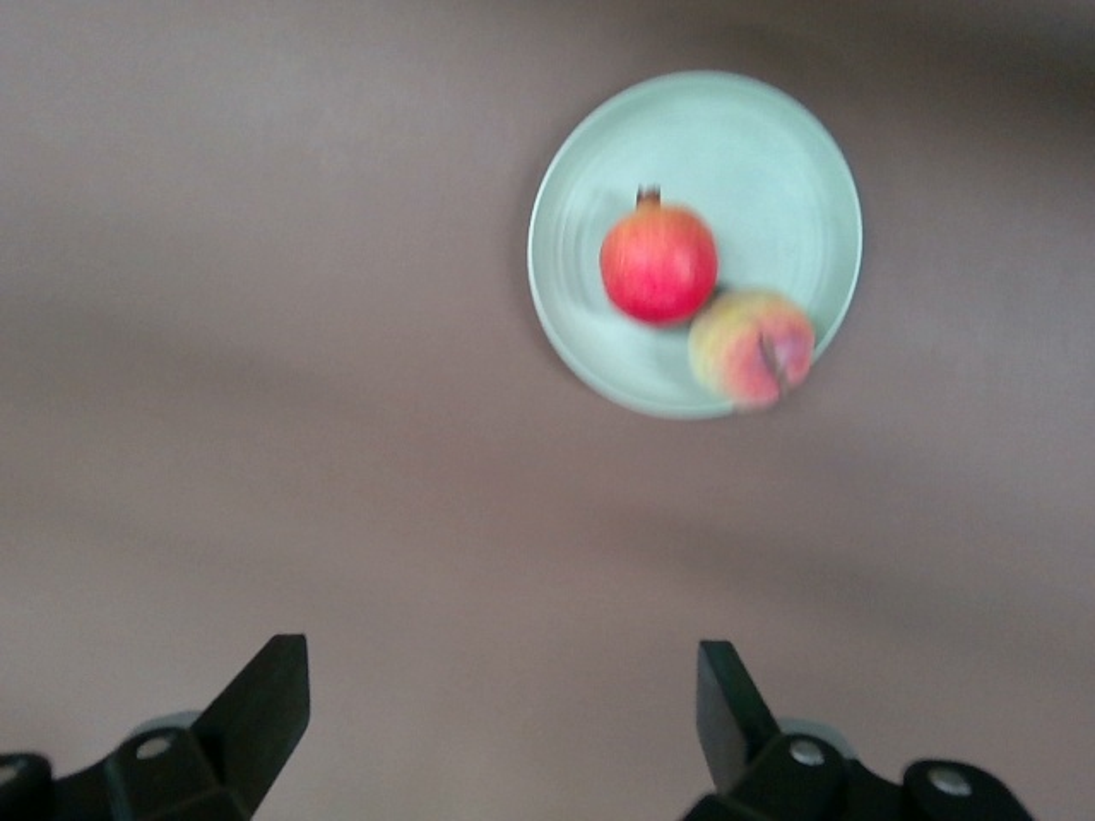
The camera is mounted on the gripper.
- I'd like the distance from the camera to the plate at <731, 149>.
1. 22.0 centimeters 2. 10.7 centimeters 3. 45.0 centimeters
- 3
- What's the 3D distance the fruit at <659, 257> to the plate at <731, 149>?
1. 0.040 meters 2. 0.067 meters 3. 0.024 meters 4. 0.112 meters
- 4
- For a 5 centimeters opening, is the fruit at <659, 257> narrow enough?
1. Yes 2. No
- 2
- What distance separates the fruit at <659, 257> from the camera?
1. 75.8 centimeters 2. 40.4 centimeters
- 2
